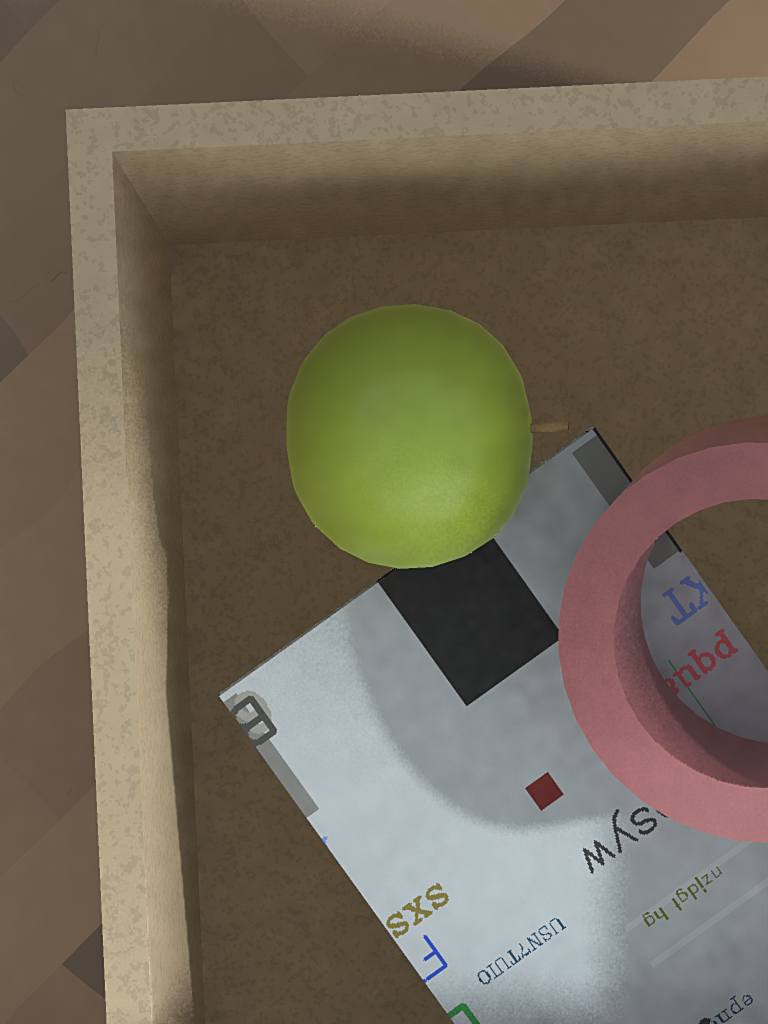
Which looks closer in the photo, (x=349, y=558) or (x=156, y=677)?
(x=156, y=677)

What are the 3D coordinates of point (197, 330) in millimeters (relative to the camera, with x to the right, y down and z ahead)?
(-58, -57, 1023)

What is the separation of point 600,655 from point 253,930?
0.699 ft

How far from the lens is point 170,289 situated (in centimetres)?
101.8

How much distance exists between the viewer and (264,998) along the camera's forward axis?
1.018 meters

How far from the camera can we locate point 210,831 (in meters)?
1.019

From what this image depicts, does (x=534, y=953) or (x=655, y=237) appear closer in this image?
(x=534, y=953)

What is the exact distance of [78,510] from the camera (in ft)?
3.362

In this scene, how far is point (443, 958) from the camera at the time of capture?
0.903 metres

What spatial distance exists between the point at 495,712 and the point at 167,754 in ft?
0.299

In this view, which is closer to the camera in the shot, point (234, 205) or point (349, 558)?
point (234, 205)

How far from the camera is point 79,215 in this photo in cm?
80.6

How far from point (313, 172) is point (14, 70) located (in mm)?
196

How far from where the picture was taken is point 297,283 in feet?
3.358

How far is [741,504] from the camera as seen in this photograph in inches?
40.23

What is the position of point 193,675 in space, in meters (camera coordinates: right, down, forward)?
(-0.059, 0.051, 1.020)

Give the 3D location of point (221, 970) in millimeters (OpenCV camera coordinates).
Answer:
(-50, 142, 1018)

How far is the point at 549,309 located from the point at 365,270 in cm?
5.9

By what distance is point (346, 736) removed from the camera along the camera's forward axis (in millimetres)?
900

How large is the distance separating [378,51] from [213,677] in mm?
202

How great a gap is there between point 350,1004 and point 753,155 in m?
0.307
